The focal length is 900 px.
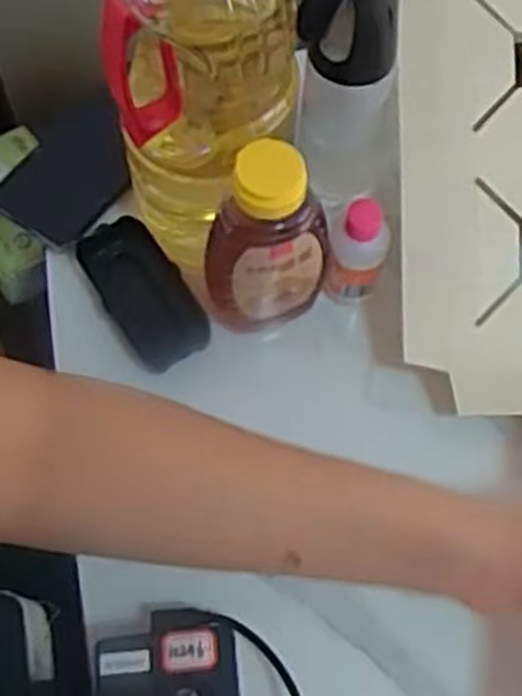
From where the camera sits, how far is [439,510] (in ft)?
1.453

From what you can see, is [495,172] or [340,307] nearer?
[495,172]

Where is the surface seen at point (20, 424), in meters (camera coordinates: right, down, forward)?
(-0.110, 0.035, 0.412)

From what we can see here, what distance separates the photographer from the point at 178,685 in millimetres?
472

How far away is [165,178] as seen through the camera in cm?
55.4

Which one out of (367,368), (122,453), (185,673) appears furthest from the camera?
(367,368)

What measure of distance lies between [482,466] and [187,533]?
0.733ft

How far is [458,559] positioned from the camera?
440 mm

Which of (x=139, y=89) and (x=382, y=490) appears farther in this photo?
(x=139, y=89)

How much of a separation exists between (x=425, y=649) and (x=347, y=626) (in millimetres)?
45

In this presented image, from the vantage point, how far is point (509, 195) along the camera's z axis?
551 millimetres

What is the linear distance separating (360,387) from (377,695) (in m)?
0.188

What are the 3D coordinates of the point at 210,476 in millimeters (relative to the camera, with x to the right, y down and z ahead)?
(-25, 62, 438)

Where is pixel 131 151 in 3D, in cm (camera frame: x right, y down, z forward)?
(-8.0, -12.2, 54.6)

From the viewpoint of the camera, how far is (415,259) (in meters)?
0.562

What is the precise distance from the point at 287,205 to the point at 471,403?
172 millimetres

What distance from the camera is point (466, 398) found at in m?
0.553

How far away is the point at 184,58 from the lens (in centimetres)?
51.2

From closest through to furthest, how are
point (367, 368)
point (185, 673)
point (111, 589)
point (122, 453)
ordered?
point (122, 453) → point (185, 673) → point (111, 589) → point (367, 368)

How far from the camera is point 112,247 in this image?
0.631 meters

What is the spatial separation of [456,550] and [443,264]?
0.193 metres

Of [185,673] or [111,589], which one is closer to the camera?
[185,673]

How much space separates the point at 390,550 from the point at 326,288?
22.0 centimetres
